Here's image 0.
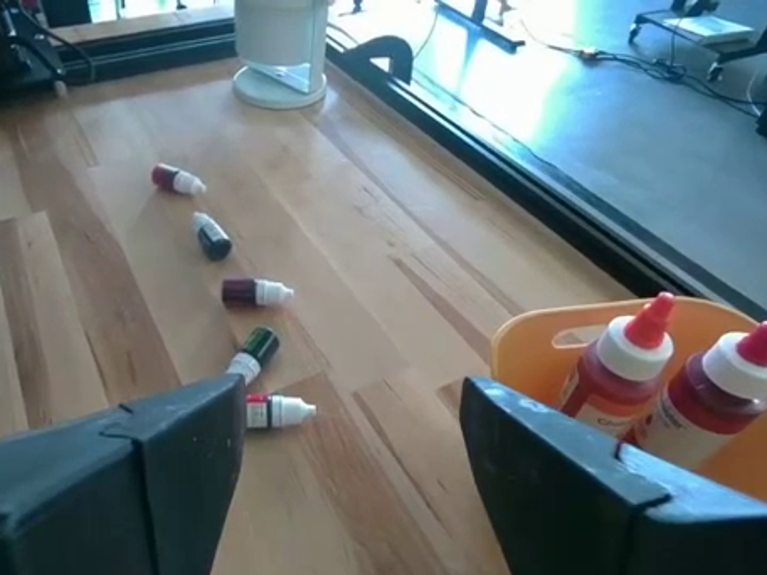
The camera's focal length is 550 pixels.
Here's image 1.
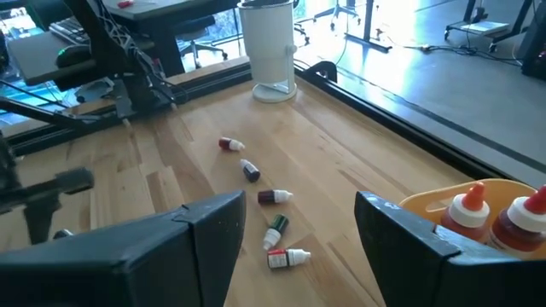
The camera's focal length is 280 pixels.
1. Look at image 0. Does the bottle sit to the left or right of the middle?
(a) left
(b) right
b
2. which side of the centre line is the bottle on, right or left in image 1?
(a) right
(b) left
a
